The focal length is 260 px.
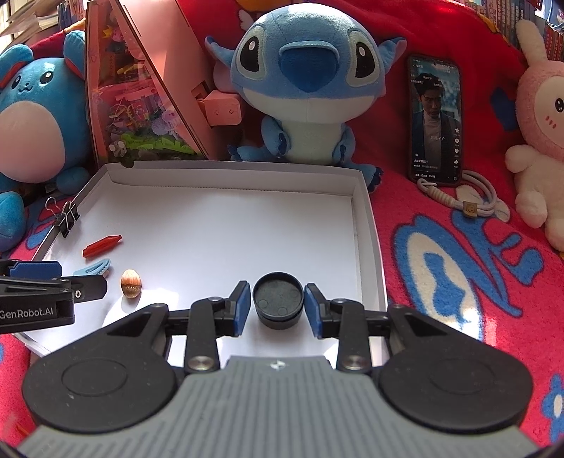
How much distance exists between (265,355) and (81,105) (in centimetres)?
34.3

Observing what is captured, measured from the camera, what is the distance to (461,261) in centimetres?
20.6

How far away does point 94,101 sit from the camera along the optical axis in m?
0.218

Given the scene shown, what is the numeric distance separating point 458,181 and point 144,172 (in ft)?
1.270

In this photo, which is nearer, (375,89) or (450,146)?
(375,89)

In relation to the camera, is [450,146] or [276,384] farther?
[450,146]

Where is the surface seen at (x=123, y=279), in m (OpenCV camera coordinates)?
(-0.123, 0.044, 0.180)

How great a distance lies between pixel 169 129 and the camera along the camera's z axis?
24.6cm

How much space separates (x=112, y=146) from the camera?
266 millimetres

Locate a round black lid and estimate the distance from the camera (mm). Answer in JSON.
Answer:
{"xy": [278, 299], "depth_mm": 170}

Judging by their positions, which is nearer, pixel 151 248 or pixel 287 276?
pixel 287 276

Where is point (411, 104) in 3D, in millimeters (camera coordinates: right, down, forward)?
(161, -144, 264)

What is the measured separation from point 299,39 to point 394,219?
18.7 centimetres

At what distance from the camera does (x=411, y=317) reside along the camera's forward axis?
0.077 m

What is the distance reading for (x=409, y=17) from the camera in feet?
0.709

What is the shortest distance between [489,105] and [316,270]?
13.62 inches

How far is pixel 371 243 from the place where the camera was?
0.637 ft

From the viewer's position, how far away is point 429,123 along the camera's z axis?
26.7cm
